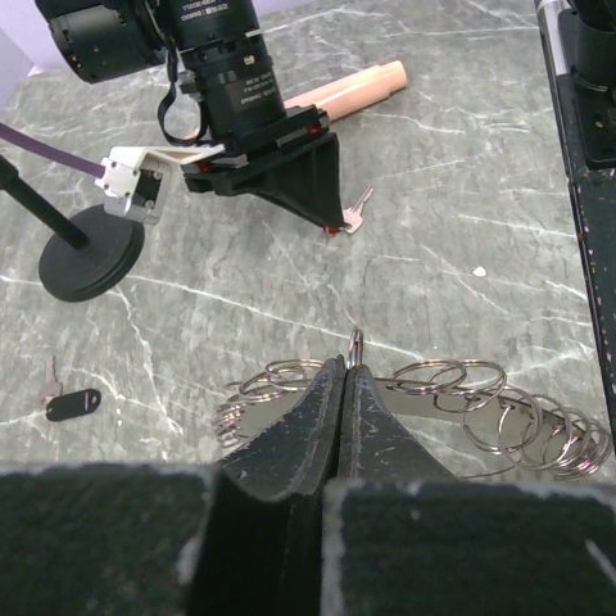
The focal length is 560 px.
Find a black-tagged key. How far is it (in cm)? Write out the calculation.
Position in the image: (72, 404)
Edge pixels: (46, 412), (100, 398)
Span in pixels = sqrt((100 - 46)**2 + (412 - 398)**2) = 56 px
True span ~ 4.8 cm
Depth = focal length * true span / span in pixels = 560 * 4.8 / 56 = 48.0 cm
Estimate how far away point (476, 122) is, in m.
0.49
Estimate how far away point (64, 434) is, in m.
0.45
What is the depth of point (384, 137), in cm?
51.8
